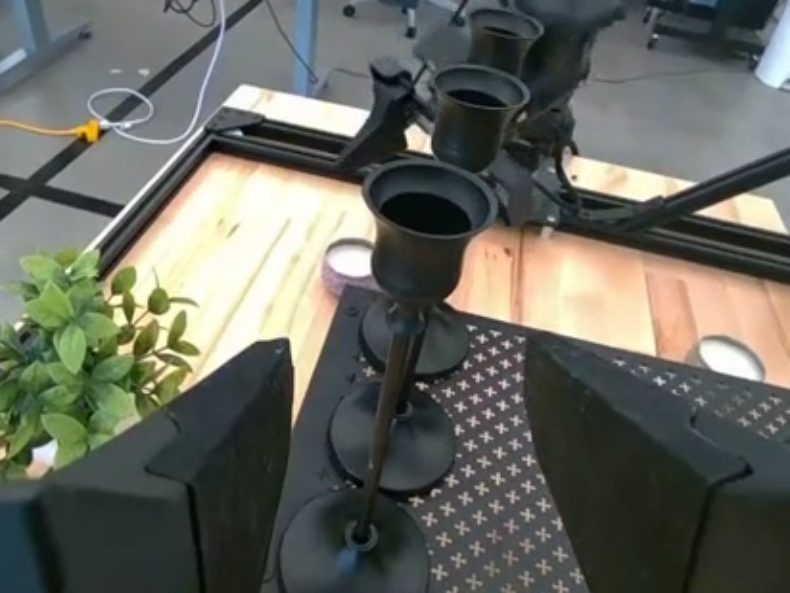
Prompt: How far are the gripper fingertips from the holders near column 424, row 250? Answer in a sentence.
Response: The straight-line distance between the gripper tips and the holders near column 424, row 250 is 38 millimeters.

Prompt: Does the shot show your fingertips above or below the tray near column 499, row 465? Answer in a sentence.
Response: The fingertips appear above the tray near column 499, row 465 in the shot.

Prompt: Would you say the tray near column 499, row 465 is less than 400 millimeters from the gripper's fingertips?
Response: yep

